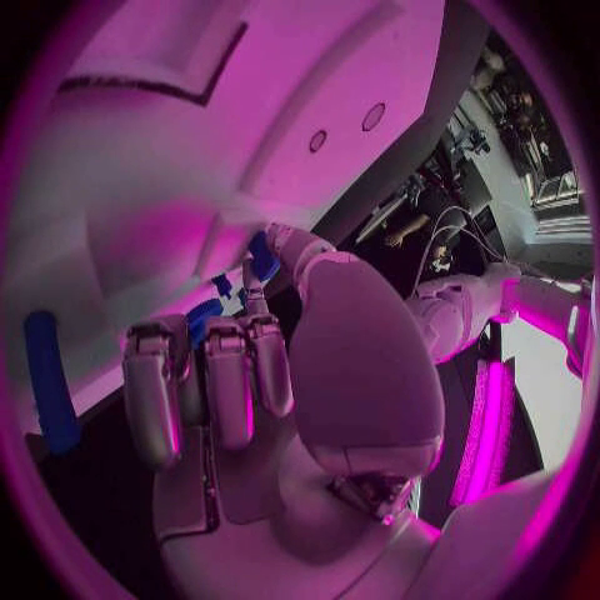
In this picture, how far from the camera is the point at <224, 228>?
Around 8.9 cm

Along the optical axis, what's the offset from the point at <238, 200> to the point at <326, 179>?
Around 3.9 cm

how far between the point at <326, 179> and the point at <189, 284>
Around 13.0 cm

